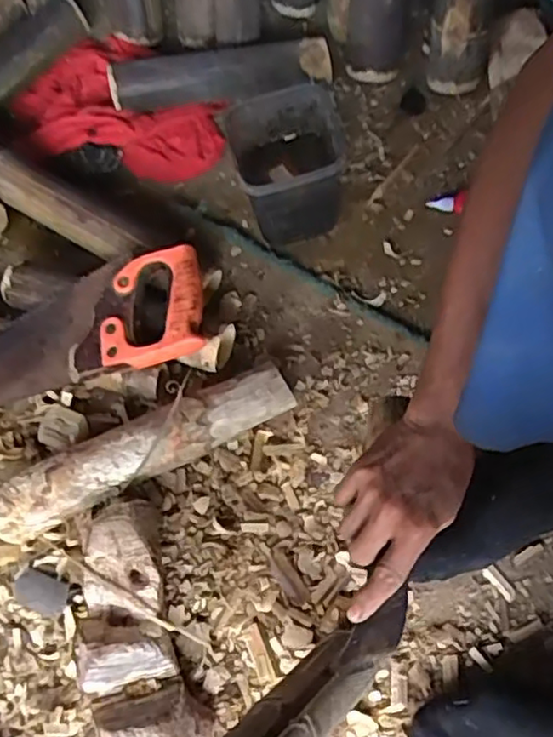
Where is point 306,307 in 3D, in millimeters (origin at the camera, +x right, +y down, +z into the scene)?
(35, -65, 729)

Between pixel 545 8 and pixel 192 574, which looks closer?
pixel 192 574

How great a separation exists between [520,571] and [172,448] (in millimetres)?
349

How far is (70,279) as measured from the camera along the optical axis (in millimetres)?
712

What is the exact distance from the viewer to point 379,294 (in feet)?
2.381

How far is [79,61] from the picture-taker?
2.905 feet

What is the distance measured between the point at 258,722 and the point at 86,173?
25.91 inches

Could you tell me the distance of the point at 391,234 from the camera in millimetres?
756

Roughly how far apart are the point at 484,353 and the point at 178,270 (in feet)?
1.210

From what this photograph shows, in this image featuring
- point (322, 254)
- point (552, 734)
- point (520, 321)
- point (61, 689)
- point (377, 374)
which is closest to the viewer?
point (520, 321)

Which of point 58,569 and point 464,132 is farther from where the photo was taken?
point 464,132

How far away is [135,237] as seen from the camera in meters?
0.725

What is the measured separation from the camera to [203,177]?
829mm

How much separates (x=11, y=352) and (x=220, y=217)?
0.938 ft

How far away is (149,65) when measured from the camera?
80.5 centimetres

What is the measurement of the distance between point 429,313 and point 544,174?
0.449m

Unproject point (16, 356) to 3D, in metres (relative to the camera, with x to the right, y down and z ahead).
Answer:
(-0.274, -0.010, 0.688)

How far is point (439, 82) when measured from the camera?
80.6cm

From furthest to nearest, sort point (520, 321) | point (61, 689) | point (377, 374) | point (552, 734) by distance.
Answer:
point (377, 374)
point (61, 689)
point (552, 734)
point (520, 321)

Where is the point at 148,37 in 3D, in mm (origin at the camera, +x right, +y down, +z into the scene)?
(-164, -421, 883)

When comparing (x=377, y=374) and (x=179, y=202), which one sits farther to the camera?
(x=179, y=202)

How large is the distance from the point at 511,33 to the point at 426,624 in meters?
0.674

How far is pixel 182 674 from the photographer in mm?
557
